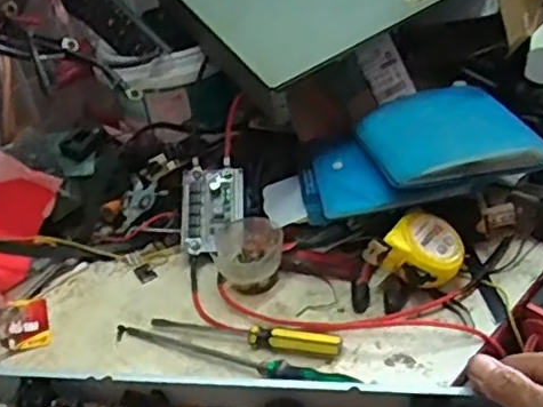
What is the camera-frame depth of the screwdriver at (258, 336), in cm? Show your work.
Edge pixels: (151, 321), (341, 348)
Physical span across the line of sight ≈ 16.4 cm
Span in the image = sqrt((341 - 151)^2 + (348 - 321)^2) = 192 px
Focal length ≈ 700 px
Depth = focal length * physical span / span in the image = 700 * 16.4 / 192 = 59.8 cm
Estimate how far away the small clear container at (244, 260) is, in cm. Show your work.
Edge pixels: (250, 216), (250, 295)
Physical span across the line of sight ≈ 7.3 cm
Span in the image = 295 - 216 = 79 px
Depth = focal length * physical span / span in the image = 700 * 7.3 / 79 = 64.7 cm
